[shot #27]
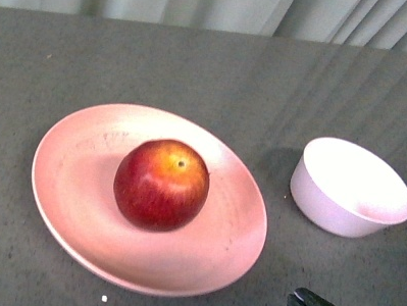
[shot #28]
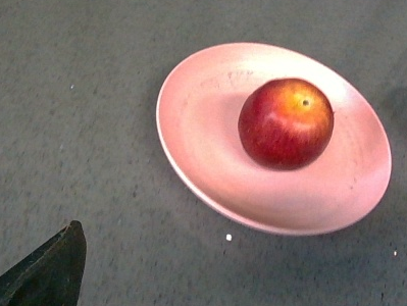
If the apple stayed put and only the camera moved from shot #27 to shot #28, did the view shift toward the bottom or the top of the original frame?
The bottom
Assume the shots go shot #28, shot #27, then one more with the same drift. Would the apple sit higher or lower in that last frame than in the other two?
Lower
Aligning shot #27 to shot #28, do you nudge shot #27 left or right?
Right
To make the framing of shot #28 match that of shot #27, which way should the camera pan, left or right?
Right
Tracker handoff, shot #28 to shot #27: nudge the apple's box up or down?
Down
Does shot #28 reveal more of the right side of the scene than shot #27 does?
No
